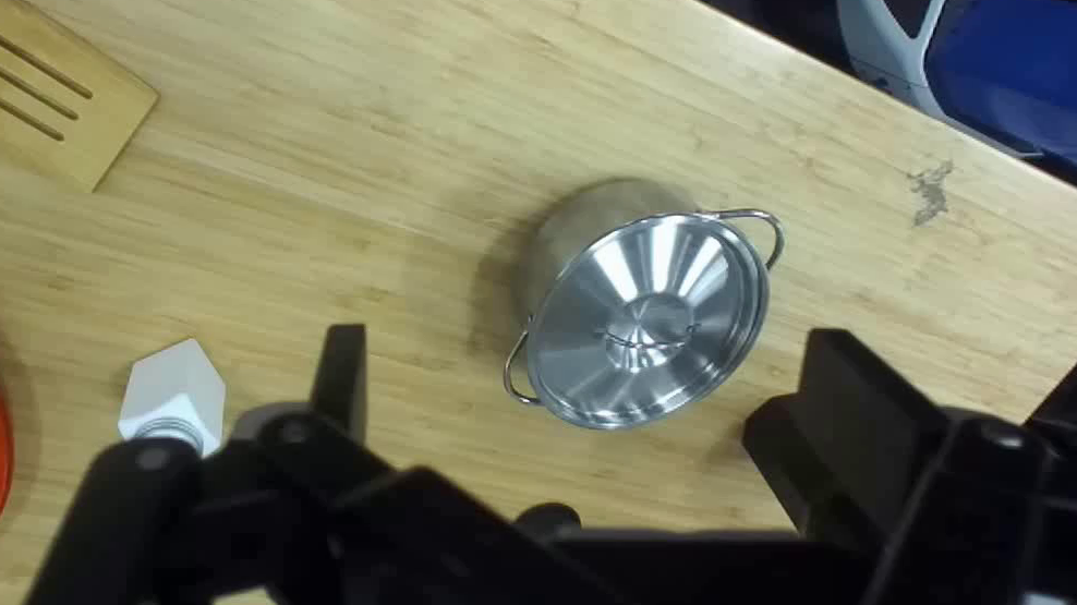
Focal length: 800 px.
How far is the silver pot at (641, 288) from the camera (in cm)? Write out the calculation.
Physical size ≈ 12.2 cm
Edge pixels: (517, 278), (755, 339)
Size in pixels = √((755 − 517)² + (339 − 278)²) = 246 px
Depth = focal length × physical size / size in pixels = 800 × 12.2 / 246 = 39.7 cm
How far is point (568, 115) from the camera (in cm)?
38.9
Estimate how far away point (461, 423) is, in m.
0.47
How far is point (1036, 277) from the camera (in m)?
0.51
